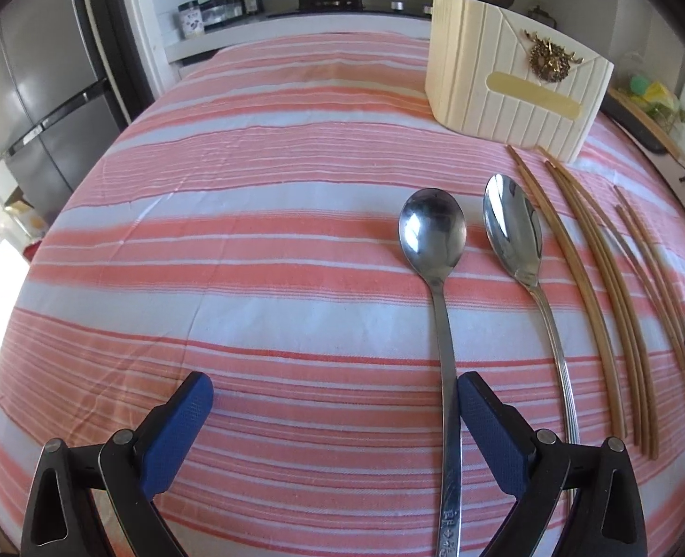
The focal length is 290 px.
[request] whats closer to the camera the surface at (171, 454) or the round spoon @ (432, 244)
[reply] The surface at (171, 454).
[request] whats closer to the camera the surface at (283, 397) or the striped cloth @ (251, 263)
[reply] The surface at (283, 397).
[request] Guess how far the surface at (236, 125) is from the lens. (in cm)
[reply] 22.1 cm.
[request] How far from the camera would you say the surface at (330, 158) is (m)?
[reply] 0.186 m.
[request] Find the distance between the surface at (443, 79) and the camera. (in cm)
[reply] 19.2 cm.
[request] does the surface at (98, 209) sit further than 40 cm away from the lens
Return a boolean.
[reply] False
